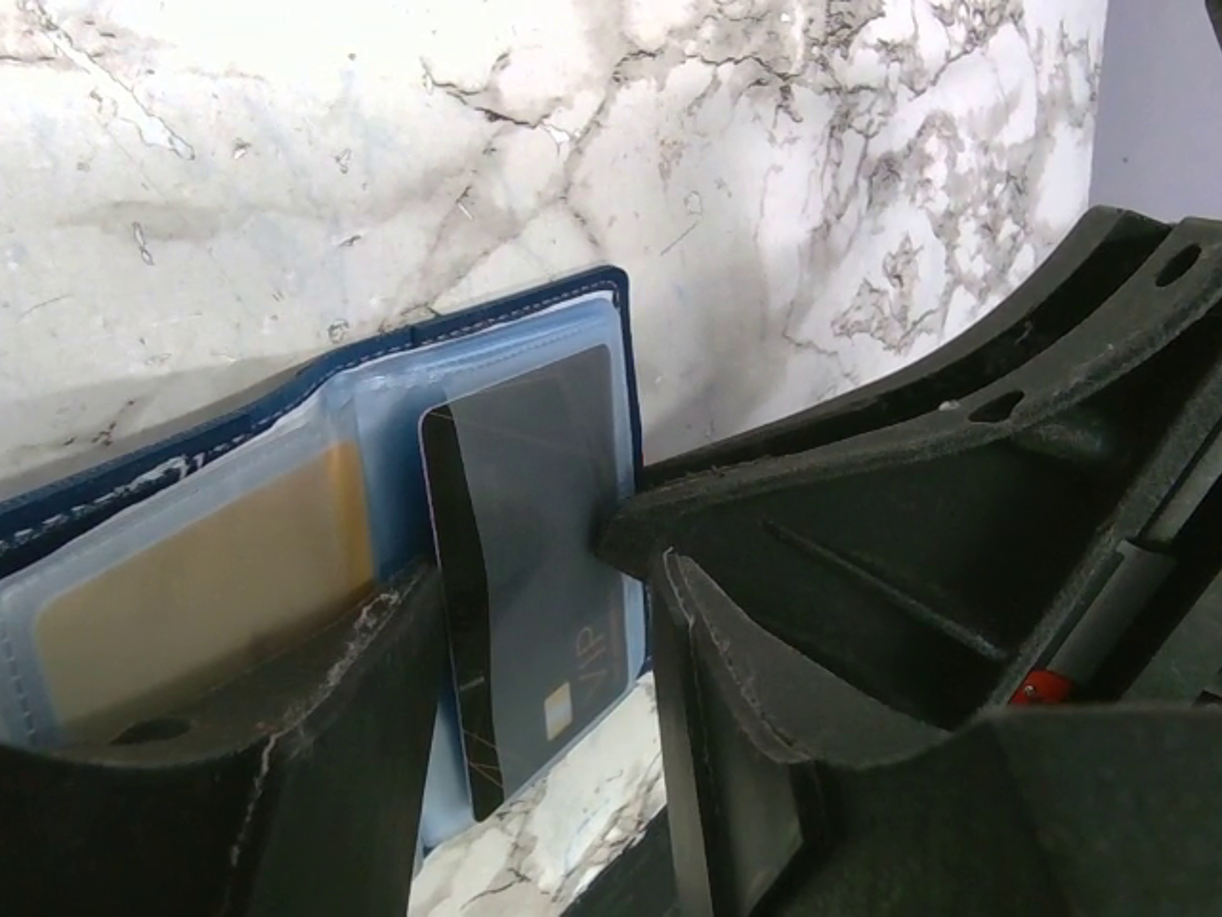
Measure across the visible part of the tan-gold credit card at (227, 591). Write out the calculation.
True span ≈ 4.9 cm
Edges: (47, 688), (365, 517)
Apparent span = sqrt((365 - 47)^2 + (688 - 517)^2) = 361 px
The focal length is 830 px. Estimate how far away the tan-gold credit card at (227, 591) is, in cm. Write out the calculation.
Depth = focal length * true span / apparent span = 830 * 4.9 / 361 = 11.3 cm
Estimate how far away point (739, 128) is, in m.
0.211
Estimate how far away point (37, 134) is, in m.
0.101
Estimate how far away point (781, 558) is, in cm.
15.9
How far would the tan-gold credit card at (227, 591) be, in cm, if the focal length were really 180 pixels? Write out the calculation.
Depth = focal length * true span / apparent span = 180 * 4.9 / 361 = 2.4 cm
